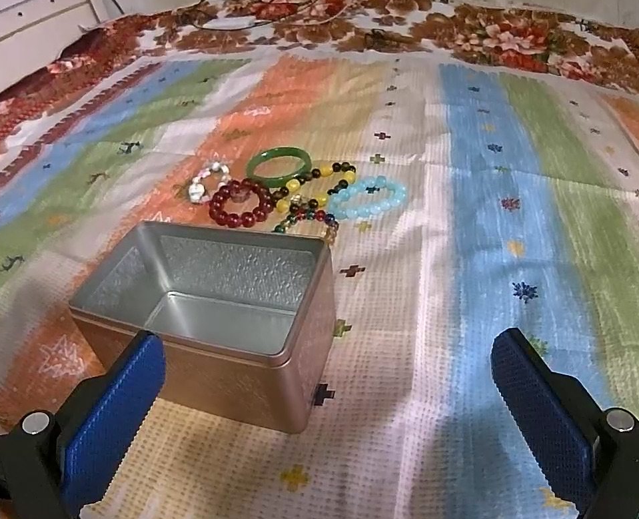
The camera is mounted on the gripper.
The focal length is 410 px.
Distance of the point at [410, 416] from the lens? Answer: about 22.1 cm
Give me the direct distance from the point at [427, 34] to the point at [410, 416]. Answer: about 89.4 cm
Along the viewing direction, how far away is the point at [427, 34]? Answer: about 83.5 cm
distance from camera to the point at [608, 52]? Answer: about 73.4 cm
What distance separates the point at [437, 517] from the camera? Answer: about 17.4 cm
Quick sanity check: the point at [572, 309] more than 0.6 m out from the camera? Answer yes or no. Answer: no
